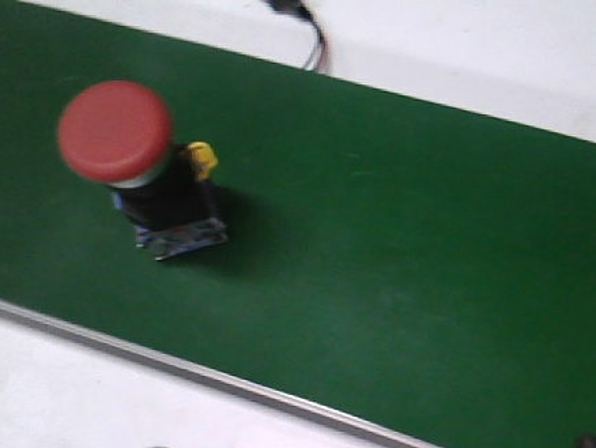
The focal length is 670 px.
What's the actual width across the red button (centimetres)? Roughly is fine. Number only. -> 4
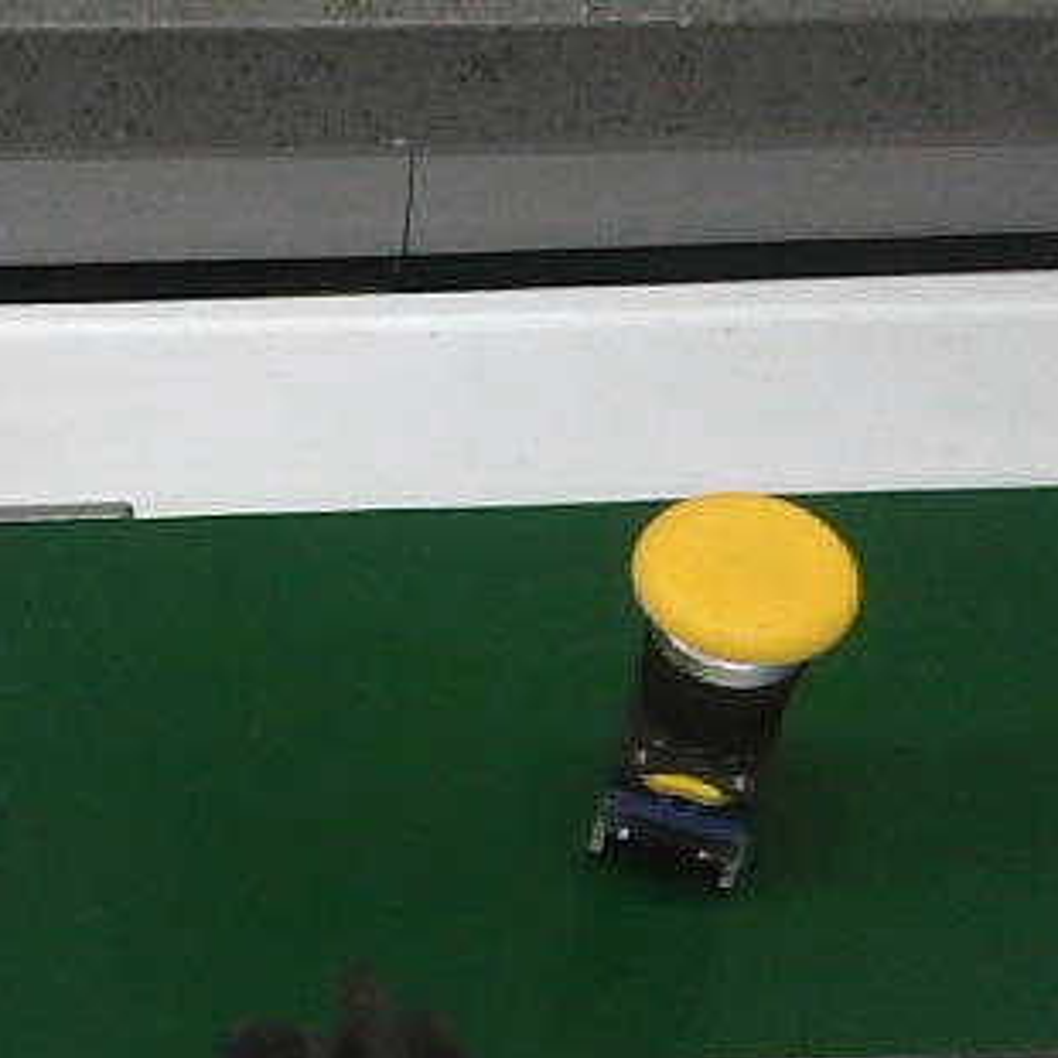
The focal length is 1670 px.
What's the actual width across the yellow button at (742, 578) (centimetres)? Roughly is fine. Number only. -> 4
